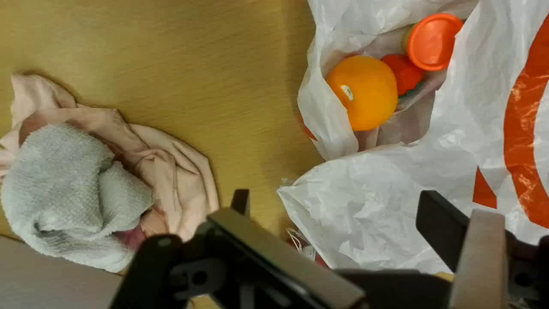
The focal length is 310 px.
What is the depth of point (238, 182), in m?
0.441
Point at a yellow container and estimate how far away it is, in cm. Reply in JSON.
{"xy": [434, 42], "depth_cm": 30.0}
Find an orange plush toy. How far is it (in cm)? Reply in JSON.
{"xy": [365, 92], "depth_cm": 30.9}
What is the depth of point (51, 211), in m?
0.305
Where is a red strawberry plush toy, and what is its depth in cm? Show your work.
Location: (402, 74)
Edges: (397, 54), (414, 88)
Span in the image = √((414 - 397)² + (88 - 54)²) = 38 px
Physical span ≈ 4.1 cm
Distance = focal length · physical span / span in the image = 310 · 4.1 / 38 = 33.4 cm
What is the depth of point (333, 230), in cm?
34.9
